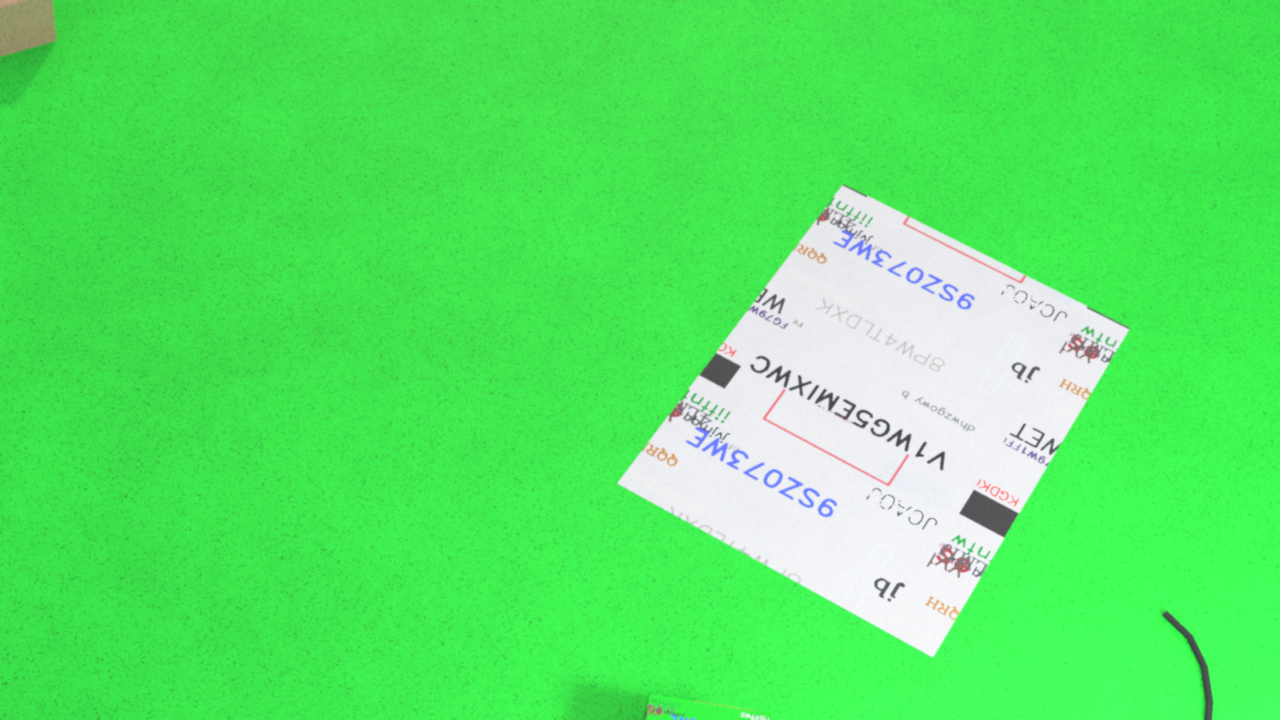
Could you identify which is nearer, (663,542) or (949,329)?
(663,542)

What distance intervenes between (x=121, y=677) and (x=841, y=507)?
0.428m

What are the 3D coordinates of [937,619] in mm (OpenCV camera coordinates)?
(171, 150, 1353)

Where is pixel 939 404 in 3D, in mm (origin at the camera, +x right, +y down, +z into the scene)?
(185, 28, 1452)

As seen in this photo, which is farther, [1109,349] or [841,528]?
[1109,349]

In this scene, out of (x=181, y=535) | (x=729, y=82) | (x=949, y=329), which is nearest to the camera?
(x=181, y=535)

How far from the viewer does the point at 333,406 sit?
4.578ft

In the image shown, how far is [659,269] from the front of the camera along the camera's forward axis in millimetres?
1493

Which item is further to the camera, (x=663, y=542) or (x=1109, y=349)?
(x=1109, y=349)

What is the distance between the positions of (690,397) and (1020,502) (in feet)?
0.685

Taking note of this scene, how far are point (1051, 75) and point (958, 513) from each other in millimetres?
395

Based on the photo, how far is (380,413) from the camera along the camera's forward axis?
1.396m

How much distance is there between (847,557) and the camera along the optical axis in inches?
54.02

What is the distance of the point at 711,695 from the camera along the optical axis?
1.304 metres

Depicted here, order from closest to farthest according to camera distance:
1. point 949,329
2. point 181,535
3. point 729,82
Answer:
1. point 181,535
2. point 949,329
3. point 729,82

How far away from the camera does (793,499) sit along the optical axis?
4.572ft

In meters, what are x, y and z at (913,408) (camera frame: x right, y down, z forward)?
(0.169, 0.030, 1.448)

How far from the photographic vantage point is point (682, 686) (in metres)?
1.305

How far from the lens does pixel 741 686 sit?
131.0 cm

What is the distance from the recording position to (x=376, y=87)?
1.563 metres

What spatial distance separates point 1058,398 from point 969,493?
0.101 metres

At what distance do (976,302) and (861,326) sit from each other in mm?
81

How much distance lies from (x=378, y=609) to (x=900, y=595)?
0.301 m
